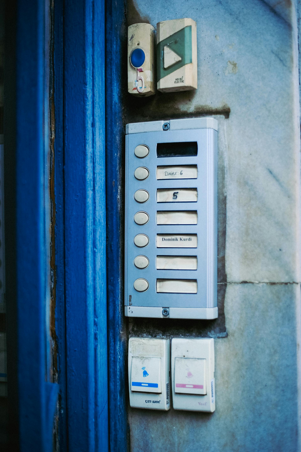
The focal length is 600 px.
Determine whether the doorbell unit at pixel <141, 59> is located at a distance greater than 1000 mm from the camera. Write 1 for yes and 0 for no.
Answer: 0
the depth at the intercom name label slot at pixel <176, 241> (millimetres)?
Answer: roughly 675 mm
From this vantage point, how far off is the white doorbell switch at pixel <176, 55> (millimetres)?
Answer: roughly 672 mm
